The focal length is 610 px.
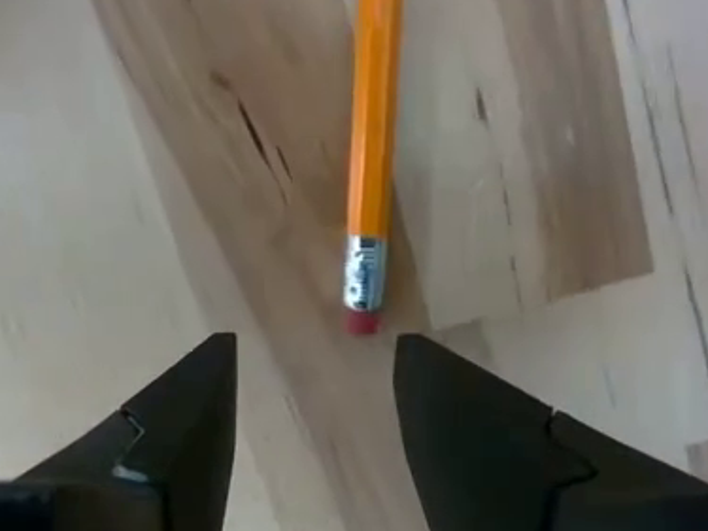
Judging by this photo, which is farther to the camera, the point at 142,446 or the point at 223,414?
the point at 223,414

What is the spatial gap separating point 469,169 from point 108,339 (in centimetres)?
8.1

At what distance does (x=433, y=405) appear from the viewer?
90mm

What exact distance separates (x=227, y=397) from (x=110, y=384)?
5.2cm

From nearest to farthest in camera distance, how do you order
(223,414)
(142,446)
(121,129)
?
(142,446), (223,414), (121,129)

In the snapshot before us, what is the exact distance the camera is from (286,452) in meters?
0.133

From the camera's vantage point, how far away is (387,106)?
0.113 m

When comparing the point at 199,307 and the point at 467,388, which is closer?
the point at 467,388

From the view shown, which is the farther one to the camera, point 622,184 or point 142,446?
point 622,184

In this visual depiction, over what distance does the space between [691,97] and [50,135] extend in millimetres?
122

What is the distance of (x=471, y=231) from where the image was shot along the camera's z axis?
0.124m

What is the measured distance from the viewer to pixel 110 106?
0.368 ft

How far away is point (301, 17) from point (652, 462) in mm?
89

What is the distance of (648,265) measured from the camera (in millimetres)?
128

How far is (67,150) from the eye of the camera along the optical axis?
113mm

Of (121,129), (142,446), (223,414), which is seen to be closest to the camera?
(142,446)

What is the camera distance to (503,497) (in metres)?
0.073

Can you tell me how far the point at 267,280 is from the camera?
123mm

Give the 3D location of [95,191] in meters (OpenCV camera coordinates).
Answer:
(-0.051, -0.015, 0.116)

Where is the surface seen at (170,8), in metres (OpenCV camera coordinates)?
(-0.034, -0.048, 0.109)

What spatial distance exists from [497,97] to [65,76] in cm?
8.2

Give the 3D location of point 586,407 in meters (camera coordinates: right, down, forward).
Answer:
(0.048, 0.030, 0.135)
